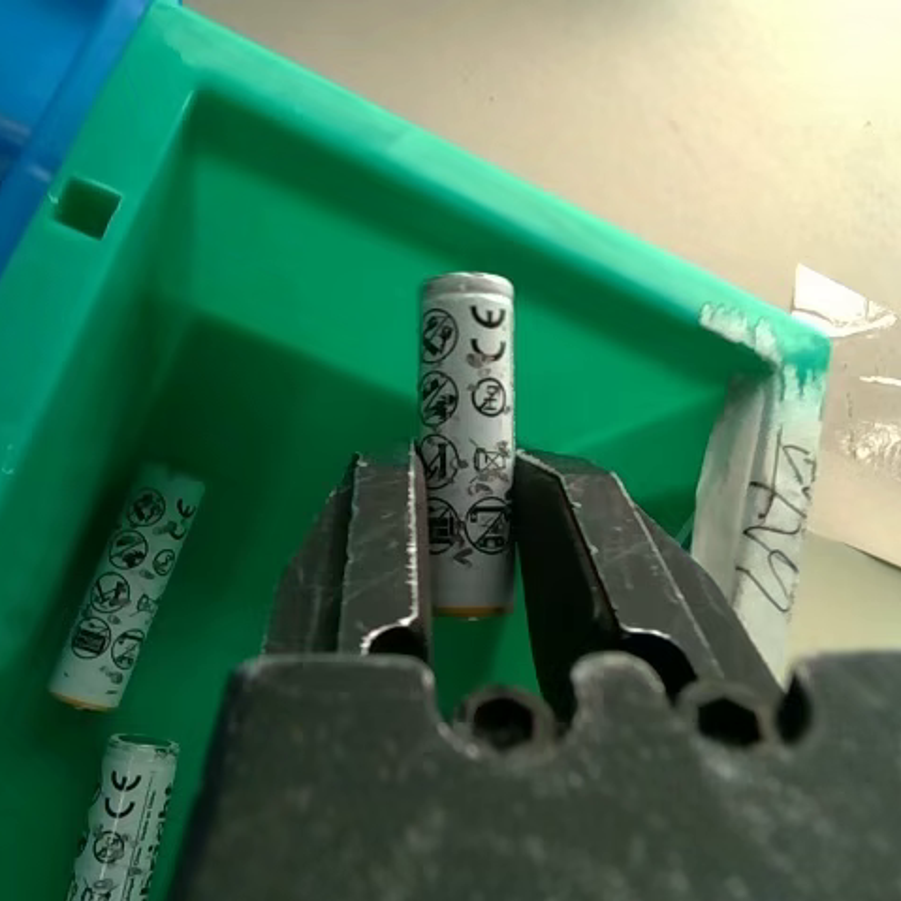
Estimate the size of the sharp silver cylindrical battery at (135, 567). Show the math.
Real size ≈ 5.0 cm
Edge pixels: (78, 705), (175, 472)
Apparent size = √((175 − 78)² + (705 − 472)²) = 252 px
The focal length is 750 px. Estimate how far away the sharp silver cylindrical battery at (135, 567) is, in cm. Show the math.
Depth = focal length × real size ÷ apparent size = 750 × 5.0 ÷ 252 = 14.9 cm
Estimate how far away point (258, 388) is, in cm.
17.5
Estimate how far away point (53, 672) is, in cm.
14.8
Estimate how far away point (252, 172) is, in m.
0.12
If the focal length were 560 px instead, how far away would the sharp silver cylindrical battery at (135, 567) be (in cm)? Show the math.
Depth = focal length × real size ÷ apparent size = 560 × 5.0 ÷ 252 = 11.1 cm
